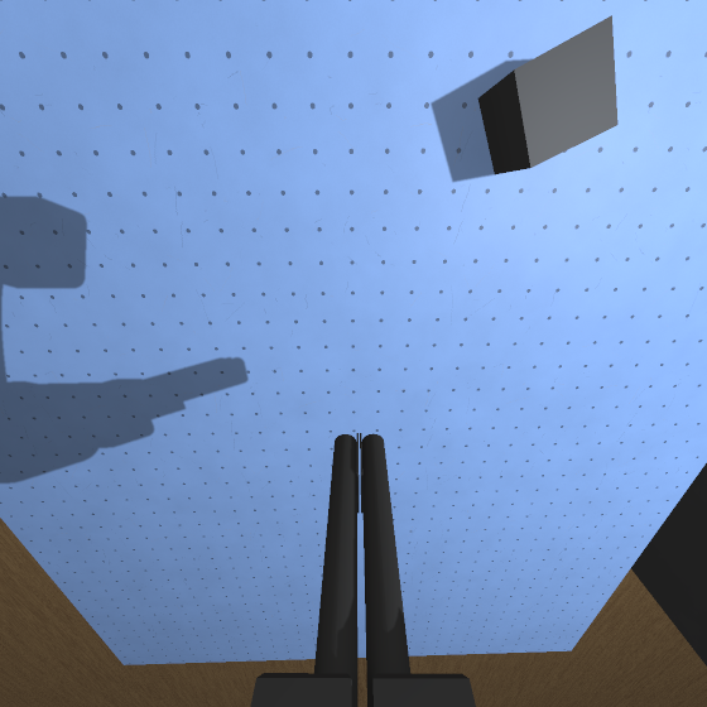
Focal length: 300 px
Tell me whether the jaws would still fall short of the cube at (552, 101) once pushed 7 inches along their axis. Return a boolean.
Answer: False
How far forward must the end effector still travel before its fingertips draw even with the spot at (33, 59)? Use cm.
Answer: 12.8 centimeters
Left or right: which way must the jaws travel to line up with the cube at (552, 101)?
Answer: Right
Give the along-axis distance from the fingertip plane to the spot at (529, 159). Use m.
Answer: 0.091 meters
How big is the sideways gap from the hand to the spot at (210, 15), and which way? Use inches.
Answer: Left: 3.2 inches
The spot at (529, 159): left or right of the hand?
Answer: Right
